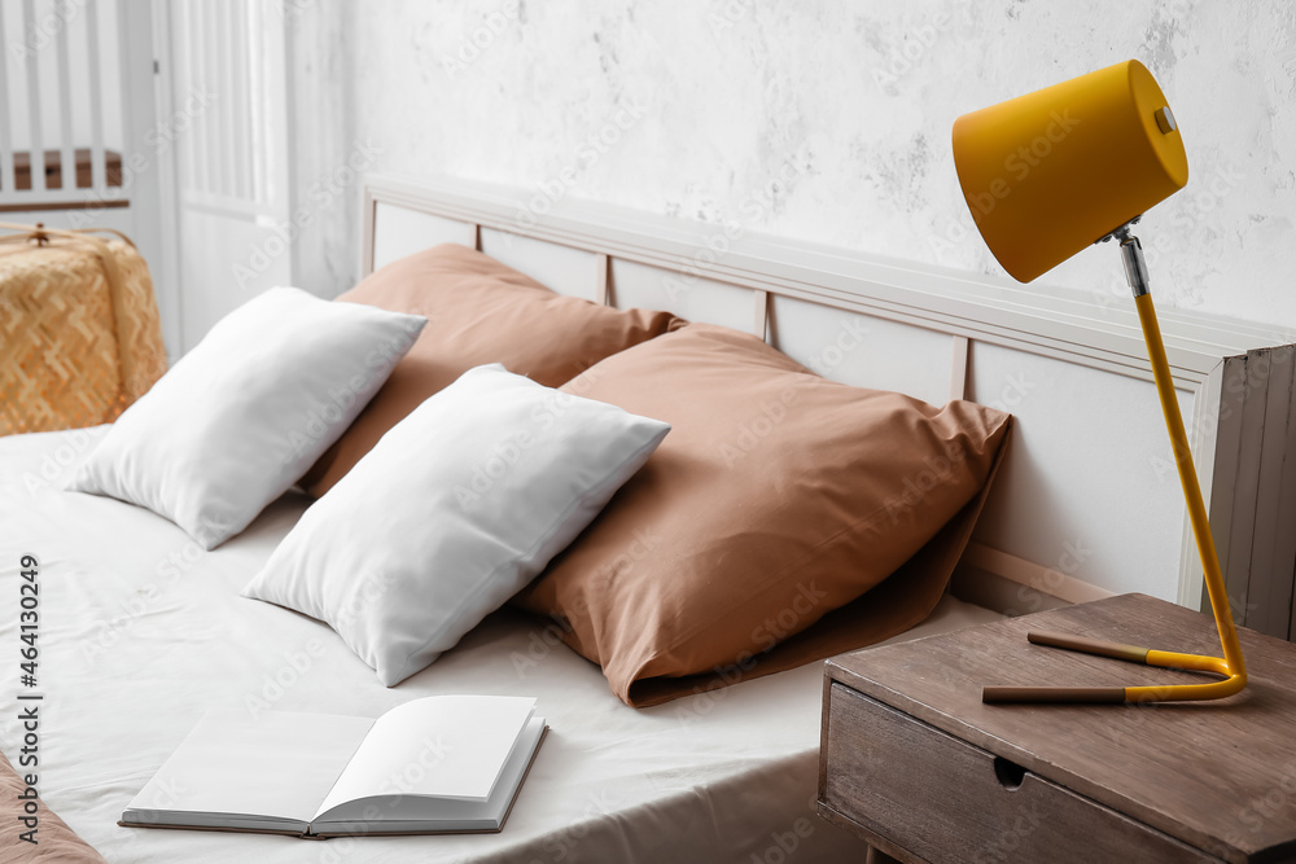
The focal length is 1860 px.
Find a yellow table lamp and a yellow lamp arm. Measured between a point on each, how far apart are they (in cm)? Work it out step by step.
Yellow table lamp: at (1068, 210), depth ≈ 132.8 cm
Yellow lamp arm: at (1203, 551), depth ≈ 136.6 cm
Offset in the image plane ≈ 26.8 cm
Depth offset = 136.6 - 132.8 = 3.8 cm
Total distance = sqrt(offset in the image plane^2 + depth offset^2) = sqrt(26.8^2 + 3.8^2) = 27.1 cm
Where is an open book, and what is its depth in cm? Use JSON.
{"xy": [349, 770], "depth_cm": 148.5}
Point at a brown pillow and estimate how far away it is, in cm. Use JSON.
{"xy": [761, 518], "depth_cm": 168.7}
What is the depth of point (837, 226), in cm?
209.2
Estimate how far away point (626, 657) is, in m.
1.65
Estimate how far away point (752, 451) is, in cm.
175.3
